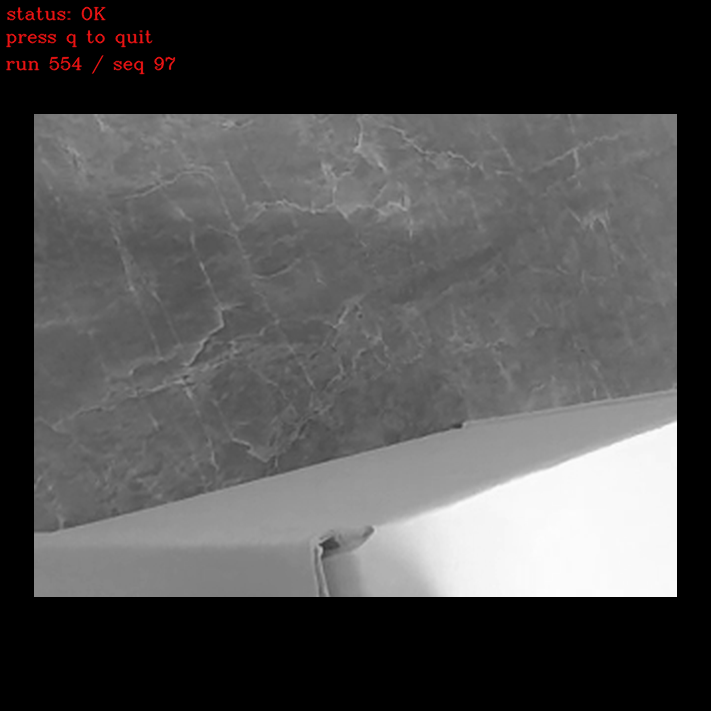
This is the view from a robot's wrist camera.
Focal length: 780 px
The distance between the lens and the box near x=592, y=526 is 11.9 cm.
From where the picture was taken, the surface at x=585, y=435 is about 14.9 cm away.
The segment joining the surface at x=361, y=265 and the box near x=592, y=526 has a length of 14.2 cm.
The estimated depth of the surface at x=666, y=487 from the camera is 13.6 cm.
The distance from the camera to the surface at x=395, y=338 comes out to 25.0 cm.
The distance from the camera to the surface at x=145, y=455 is 18.4 cm.
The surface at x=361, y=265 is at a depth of 24.5 cm.
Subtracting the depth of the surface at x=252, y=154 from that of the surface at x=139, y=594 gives -10.6 cm.
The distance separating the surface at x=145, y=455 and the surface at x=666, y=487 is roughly 11.5 cm.
